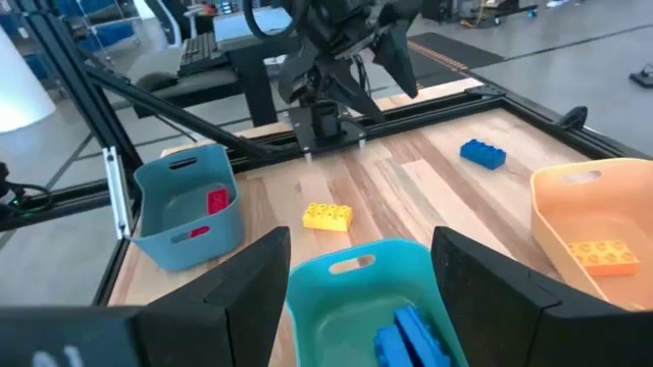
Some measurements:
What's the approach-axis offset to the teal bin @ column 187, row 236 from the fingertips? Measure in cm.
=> It's 26.3 cm.
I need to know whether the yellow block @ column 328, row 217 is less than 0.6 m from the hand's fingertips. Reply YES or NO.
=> YES.
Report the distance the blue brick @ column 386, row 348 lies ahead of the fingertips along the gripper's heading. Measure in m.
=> Roughly 0.125 m.
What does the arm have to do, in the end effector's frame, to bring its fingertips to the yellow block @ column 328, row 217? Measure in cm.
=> The gripper should go 1.6 cm to the left, 14.4 cm down and 31.6 cm forward.
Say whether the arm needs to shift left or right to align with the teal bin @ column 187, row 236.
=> Left, no doubt.
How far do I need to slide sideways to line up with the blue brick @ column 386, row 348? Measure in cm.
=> Around 3.8 cm to the right.
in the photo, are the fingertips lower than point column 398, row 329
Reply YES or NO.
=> NO.
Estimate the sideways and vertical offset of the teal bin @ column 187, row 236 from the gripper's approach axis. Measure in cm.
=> The sideways and vertical offset from the gripper's axis to the teal bin @ column 187, row 236 is 19.1 cm to the left and 14.4 cm down.
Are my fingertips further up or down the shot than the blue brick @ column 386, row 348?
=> In the shot, the fingertips appear further up.
